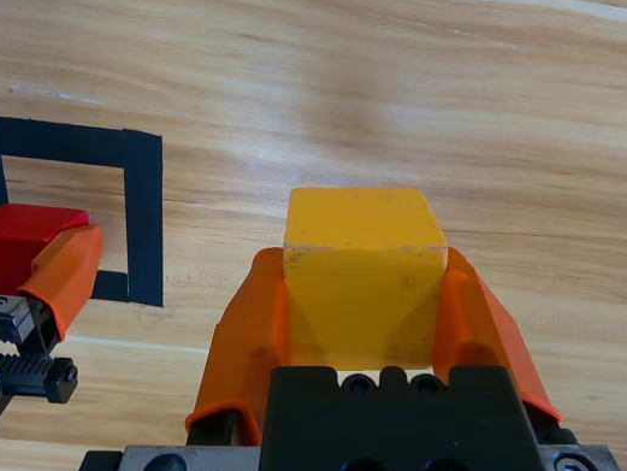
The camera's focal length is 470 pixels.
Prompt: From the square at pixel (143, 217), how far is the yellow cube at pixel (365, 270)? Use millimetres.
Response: roughly 177 mm

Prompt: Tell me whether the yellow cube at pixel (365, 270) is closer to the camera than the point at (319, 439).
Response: no

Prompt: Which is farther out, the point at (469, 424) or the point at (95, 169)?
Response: the point at (95, 169)

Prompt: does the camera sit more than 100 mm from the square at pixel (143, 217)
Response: yes

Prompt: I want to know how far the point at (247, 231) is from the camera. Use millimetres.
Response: roughly 263 mm

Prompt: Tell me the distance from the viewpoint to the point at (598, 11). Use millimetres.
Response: roughly 212 mm

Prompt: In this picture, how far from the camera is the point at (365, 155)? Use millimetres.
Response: roughly 244 mm

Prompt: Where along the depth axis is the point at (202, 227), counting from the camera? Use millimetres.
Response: roughly 263 mm

